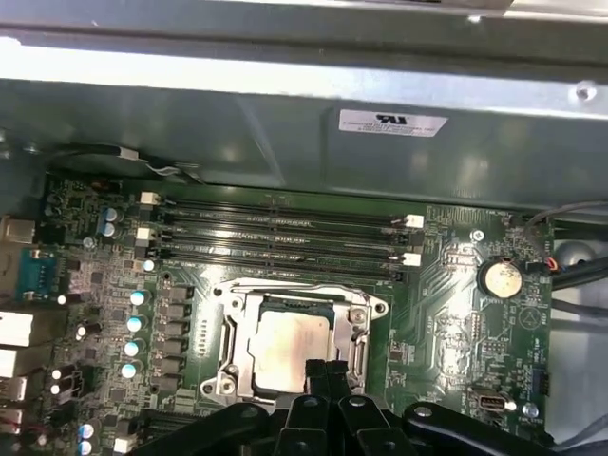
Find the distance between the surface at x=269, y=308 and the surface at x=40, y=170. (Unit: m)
0.14 m
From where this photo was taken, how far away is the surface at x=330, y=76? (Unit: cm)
7 cm
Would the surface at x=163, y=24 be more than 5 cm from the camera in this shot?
yes
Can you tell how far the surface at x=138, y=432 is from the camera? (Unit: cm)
20 cm
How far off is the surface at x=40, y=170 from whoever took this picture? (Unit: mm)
188 mm
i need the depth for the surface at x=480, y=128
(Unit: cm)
11 cm
